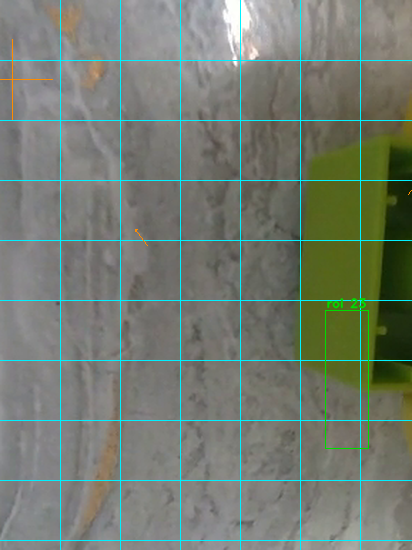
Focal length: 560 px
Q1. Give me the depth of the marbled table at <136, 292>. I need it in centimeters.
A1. Around 8.2 centimeters.

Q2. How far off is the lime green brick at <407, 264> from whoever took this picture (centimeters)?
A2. The lime green brick at <407, 264> sits about 7.6 centimeters away.

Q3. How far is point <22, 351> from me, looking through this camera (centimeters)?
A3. The camera is 7.7 centimeters from point <22, 351>.

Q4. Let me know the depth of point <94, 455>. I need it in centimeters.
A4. I'd estimate 8.1 centimeters.

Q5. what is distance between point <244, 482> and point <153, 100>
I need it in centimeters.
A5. approx 6.0 centimeters

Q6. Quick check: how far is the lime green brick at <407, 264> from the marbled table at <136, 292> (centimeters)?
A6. Around 3.8 centimeters, point to point.

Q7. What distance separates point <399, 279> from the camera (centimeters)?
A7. Estimated at 7.7 centimeters.

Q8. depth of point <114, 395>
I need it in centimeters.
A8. 8.1 centimeters.

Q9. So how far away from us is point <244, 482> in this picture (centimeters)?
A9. That's 8.8 centimeters.

